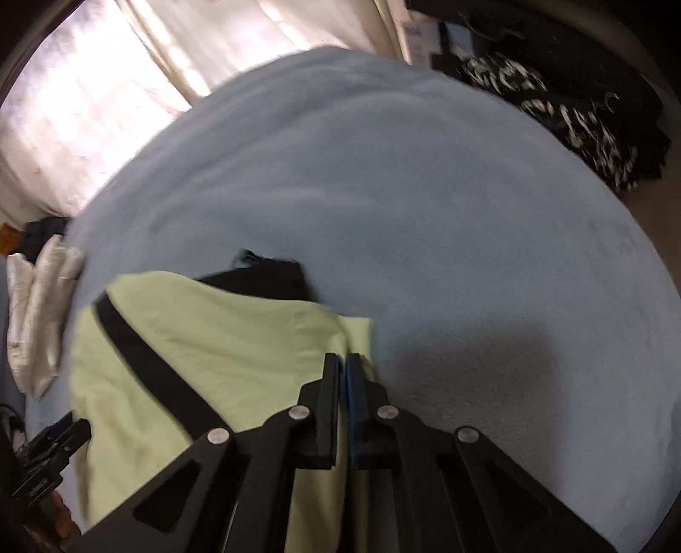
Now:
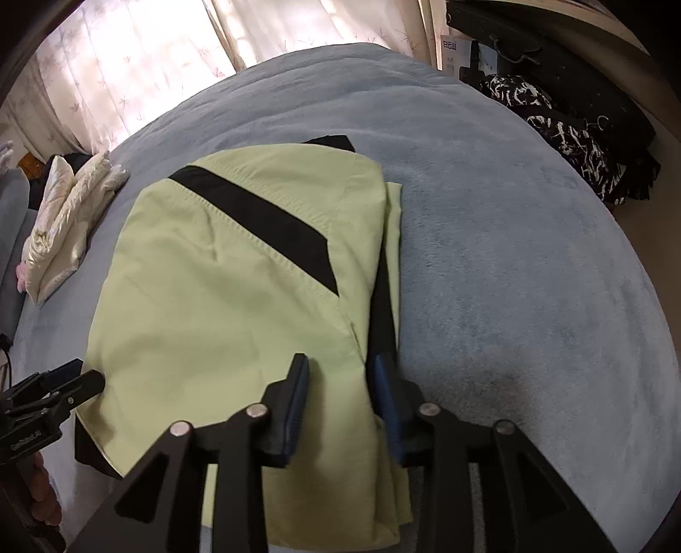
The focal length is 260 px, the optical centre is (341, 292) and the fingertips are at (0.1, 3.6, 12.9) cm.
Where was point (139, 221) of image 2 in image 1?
[81, 367]
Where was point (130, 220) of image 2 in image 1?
[73, 361]
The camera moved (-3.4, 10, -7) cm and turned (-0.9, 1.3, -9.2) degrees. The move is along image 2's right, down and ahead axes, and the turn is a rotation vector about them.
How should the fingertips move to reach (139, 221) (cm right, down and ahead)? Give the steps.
In image 1: (81, 367)
Lens distortion: too large to triangulate
Depth by eye: about 18.9 cm
Right of the camera: about -19.6 cm
Down from the camera: about -7.0 cm
From the fingertips = (right, down, depth) - fingertips = (-19.6, -7.0, 18.9) - (0.1, 3.6, 12.9) = (-19.7, -10.6, 6.0) cm
Between the fingers? no
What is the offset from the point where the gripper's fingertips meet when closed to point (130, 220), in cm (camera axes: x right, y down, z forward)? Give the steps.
In image 1: (73, 361)
Lens distortion: too large to triangulate
Depth by eye: about 19.3 cm
Right of the camera: about -21.8 cm
Down from the camera: about -7.5 cm
From the fingertips = (right, down, depth) - fingertips = (-21.8, -7.5, 19.3) - (0.1, 3.6, 12.9) = (-21.9, -11.1, 6.4) cm
Between the fingers? no
